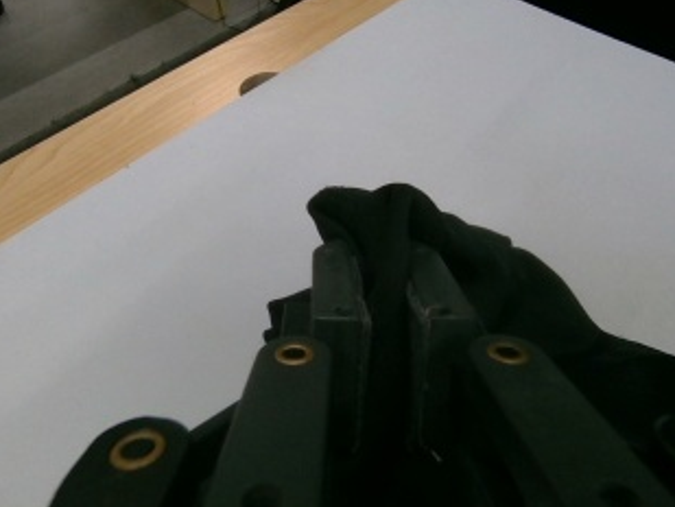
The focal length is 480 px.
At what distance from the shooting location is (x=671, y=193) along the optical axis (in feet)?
1.068

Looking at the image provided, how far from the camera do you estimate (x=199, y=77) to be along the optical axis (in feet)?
1.386

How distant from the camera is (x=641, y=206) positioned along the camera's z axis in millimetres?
319

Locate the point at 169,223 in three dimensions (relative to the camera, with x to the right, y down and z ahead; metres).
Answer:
(-0.109, -0.019, 0.303)

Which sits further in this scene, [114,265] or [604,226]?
[604,226]

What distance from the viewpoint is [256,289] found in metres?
0.278

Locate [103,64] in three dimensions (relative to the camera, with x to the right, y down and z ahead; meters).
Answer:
(-0.700, -0.566, 1.385)

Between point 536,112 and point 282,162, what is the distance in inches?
7.92

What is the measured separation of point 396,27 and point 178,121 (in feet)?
0.709

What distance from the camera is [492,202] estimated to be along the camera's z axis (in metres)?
0.318

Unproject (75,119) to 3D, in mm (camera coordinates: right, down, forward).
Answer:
(-712, -365, 1254)

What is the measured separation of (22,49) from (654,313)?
5.766ft

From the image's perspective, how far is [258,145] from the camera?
1.131 ft

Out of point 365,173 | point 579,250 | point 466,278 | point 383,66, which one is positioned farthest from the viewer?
point 383,66

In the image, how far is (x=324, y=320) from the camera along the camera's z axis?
0.261 ft

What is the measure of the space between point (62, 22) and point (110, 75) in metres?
0.365

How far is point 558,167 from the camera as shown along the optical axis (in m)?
0.338

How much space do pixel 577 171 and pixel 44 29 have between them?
5.679ft

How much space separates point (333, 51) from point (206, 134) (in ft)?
0.468

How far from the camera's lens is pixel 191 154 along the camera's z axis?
338 millimetres

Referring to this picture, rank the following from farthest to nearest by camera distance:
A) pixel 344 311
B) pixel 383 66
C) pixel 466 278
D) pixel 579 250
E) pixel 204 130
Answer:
pixel 383 66 → pixel 204 130 → pixel 579 250 → pixel 466 278 → pixel 344 311

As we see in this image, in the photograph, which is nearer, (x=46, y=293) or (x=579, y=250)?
(x=46, y=293)

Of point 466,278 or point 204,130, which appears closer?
point 466,278
